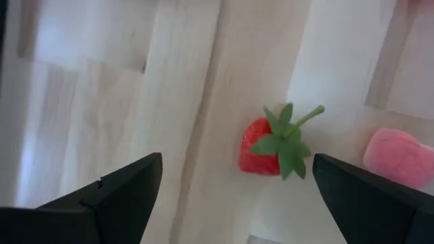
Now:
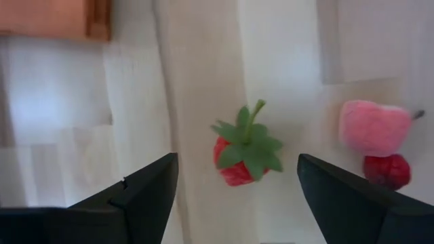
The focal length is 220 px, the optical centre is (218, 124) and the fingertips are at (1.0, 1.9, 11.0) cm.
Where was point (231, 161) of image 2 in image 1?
[263, 149]
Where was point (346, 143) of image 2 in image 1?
[372, 167]
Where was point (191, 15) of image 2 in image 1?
out of view
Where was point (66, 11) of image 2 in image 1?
out of view
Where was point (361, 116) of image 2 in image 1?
[397, 146]
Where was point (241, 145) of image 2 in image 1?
[279, 138]
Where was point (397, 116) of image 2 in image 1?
[431, 156]
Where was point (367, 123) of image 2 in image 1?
[402, 154]
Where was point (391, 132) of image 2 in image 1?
[422, 170]
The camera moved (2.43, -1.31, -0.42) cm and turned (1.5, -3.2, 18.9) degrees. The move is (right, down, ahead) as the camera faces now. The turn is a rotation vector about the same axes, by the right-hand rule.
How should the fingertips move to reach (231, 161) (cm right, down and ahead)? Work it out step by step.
Match in image 1: (263, 149)
Lens distortion: small
With the camera's turn undone = (263, 149) rotated by (-1.5, 3.2, -18.9) degrees = (283, 137)
Shift in x = 283 - 231 = 52 px
Pixels from centre = 283 - 218 = 65 px
Depth = (focal length * move right - pixels from centre * move ahead) / shift = (220 * 2.43 - 65 * (-0.42)) / 52 = (534.6 - (-27.3)) / 52 = 561.9 / 52 = 10.8 cm
Right of the camera = (x - centre x) * depth / focal length = (231 - 218) * 10.8 / 220 = 0.6 cm
Down from the camera = (y - centre y) * depth / focal length = (161 - 124) * 10.8 / 220 = 1.8 cm
Offset = (right, down, depth) - fingertips = (0.6, 1.8, 10.8) - (1.0, 1.9, 11.0) = (-0.4, -0.1, -0.2) cm
Between the fingers? yes
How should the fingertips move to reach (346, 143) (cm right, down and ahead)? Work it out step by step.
Match in image 1: (372, 167)
Lens distortion: small
With the camera's turn undone = (372, 167) rotated by (-1.5, 3.2, -18.9) degrees = (398, 118)
Shift in x = 398 - 346 = 52 px
Pixels from centre = 398 - 218 = 180 px
Depth = (focal length * move right - pixels from centre * move ahead) / shift = (220 * 2.43 - 180 * (-0.42)) / 52 = (534.6 - (-75.6)) / 52 = 610.2 / 52 = 11.7 cm
Right of the camera = (x - centre x) * depth / focal length = (346 - 218) * 11.7 / 220 = 6.8 cm
Down from the camera = (y - centre y) * depth / focal length = (143 - 124) * 11.7 / 220 = 1.0 cm
Offset = (right, down, depth) - fingertips = (6.8, 1.0, 11.7) - (1.0, 1.9, 11.0) = (5.8, -0.9, 0.7) cm
Between the fingers? no
